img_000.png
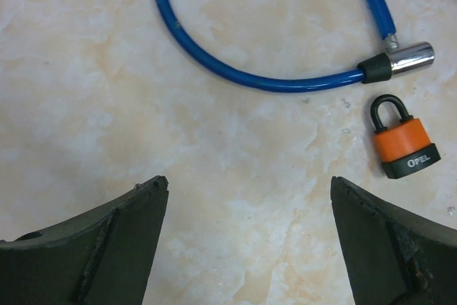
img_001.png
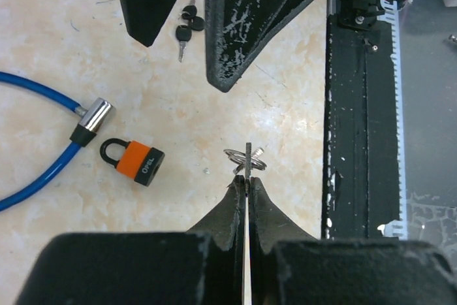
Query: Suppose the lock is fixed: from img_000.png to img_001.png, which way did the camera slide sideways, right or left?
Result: right
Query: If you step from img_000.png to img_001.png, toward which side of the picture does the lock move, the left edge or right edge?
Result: left edge
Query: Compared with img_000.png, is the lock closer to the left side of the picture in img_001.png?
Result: yes
